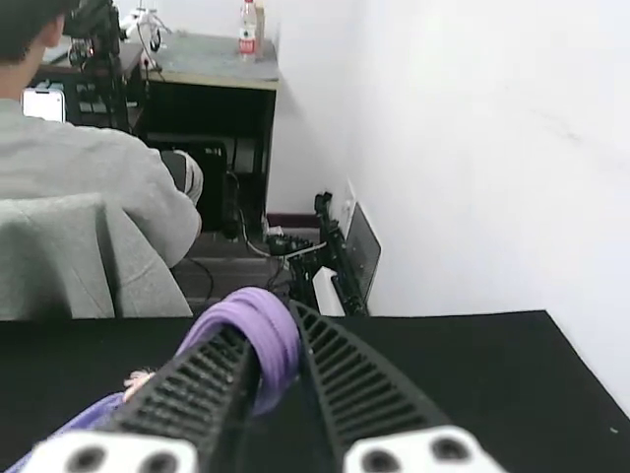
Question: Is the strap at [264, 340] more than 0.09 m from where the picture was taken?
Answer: Yes

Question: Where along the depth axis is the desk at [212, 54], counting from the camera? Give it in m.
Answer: 1.670 m

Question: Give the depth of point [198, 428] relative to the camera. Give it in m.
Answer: 0.085 m

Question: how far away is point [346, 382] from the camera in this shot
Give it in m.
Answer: 0.098 m

